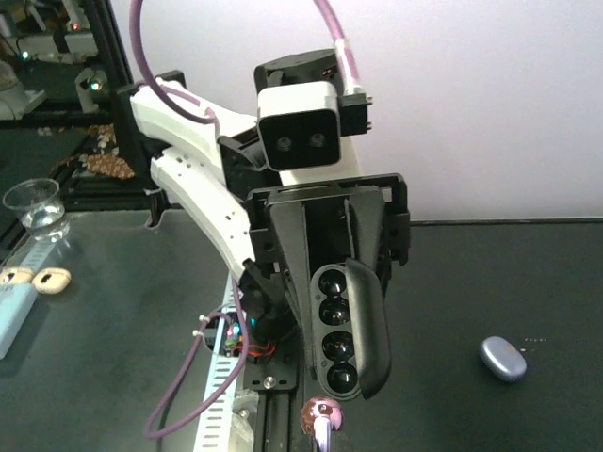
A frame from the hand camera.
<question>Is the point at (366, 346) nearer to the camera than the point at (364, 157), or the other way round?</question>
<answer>The point at (366, 346)</answer>
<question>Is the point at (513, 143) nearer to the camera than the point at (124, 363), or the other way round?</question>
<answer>The point at (124, 363)</answer>
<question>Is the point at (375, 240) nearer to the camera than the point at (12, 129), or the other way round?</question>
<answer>The point at (375, 240)</answer>
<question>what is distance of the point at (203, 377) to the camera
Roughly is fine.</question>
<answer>Approx. 55 centimeters</answer>
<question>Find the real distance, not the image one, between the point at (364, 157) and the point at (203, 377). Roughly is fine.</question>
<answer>Approx. 47 centimeters</answer>
